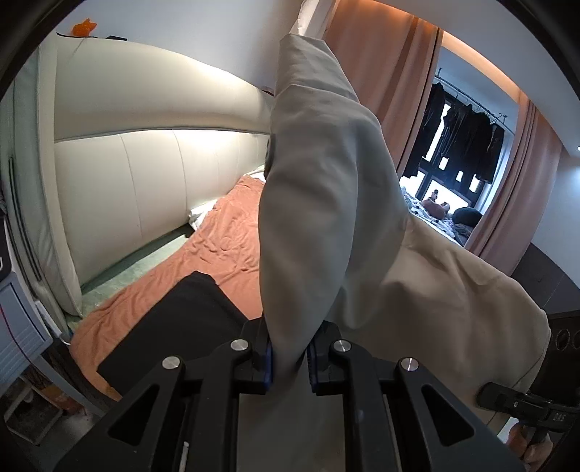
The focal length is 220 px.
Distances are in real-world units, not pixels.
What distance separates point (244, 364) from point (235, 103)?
3.545 feet

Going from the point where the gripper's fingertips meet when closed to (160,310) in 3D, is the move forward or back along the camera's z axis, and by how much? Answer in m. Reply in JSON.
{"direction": "forward", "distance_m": 0.261}

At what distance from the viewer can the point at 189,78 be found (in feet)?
1.798

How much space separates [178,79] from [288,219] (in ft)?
2.480

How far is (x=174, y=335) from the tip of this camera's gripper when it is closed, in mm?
346

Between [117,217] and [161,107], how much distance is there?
0.358 m

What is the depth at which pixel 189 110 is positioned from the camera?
2.065 ft

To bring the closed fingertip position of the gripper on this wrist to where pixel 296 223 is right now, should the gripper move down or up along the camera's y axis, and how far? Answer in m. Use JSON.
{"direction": "up", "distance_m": 0.043}

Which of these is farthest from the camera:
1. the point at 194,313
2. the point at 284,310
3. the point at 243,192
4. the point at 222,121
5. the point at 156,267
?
the point at 243,192

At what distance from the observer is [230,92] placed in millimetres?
785

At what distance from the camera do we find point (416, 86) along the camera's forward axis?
46.66 inches

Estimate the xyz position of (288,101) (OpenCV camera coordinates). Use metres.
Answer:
(0.000, -0.077, 0.101)

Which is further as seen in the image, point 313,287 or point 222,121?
point 222,121

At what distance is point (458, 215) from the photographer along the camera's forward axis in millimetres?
1946

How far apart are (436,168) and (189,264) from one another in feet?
8.568

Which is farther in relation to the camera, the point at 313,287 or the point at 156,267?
the point at 156,267

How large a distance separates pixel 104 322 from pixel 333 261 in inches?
23.02

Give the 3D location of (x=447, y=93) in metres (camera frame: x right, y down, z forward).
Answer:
(1.697, -1.610, 1.483)

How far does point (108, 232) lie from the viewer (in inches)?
17.77

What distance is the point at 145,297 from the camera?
522 mm

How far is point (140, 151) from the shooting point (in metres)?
0.497

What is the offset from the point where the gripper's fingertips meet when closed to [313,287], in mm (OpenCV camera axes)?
(10, -18, -45)

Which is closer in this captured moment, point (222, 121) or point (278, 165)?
point (278, 165)

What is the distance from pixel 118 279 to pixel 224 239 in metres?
0.409

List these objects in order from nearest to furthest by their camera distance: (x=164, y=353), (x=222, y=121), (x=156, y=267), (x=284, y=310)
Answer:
(x=284, y=310) → (x=164, y=353) → (x=156, y=267) → (x=222, y=121)

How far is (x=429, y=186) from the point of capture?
2.272m

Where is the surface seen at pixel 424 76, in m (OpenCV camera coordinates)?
(1.058, -1.307, 1.110)
